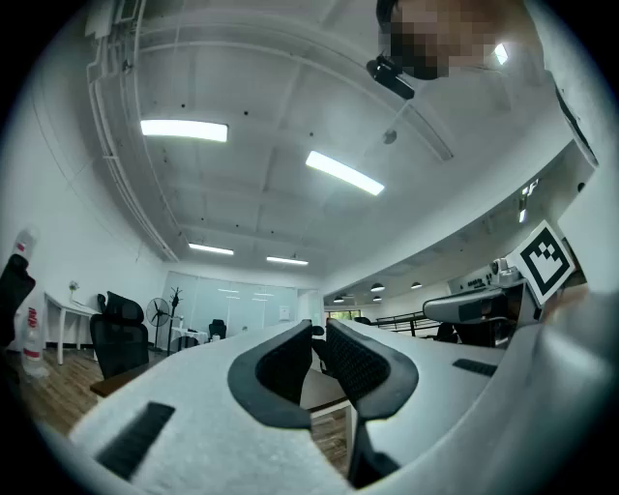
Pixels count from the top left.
the surface at (x=203, y=265) depth from viewpoint (m) ... 4.08
the surface at (x=279, y=244) depth (from camera) (m) ... 4.51
the surface at (x=410, y=196) depth value (m) ... 2.66
